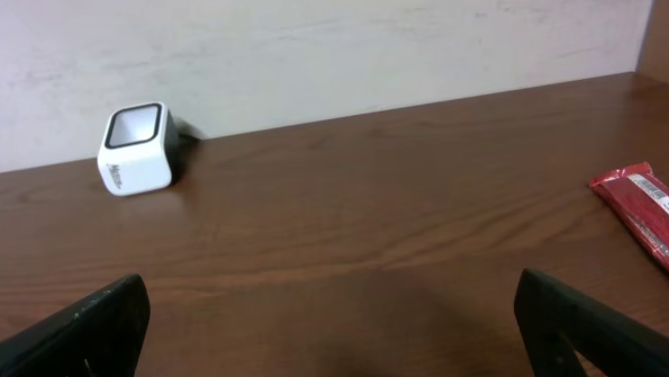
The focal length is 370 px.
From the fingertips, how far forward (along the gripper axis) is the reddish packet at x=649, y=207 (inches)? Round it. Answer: 7 in
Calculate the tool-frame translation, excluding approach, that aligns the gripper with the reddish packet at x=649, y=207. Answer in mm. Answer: 265 mm to the right and 79 mm down
